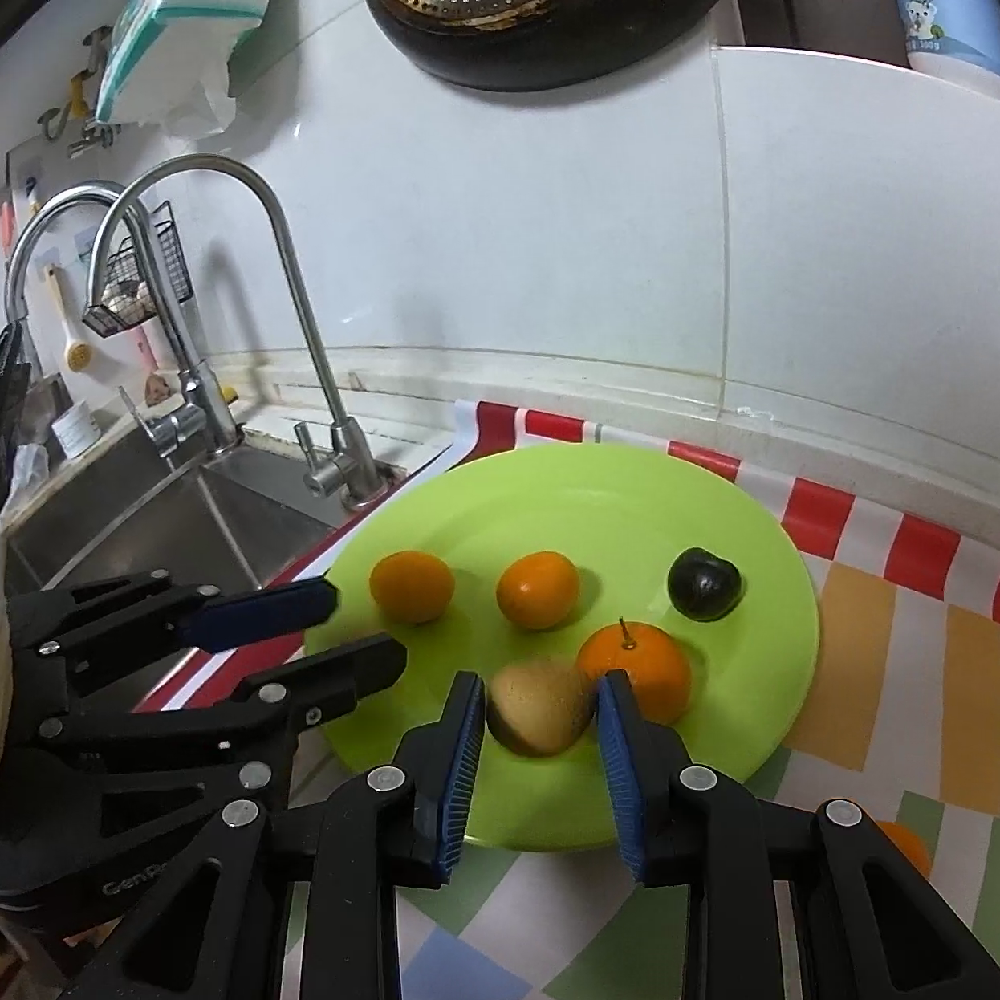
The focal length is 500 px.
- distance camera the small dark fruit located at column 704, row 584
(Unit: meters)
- About 0.185 m
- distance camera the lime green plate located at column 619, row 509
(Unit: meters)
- About 0.252 m
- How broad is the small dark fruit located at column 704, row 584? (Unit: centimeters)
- About 3.0 cm
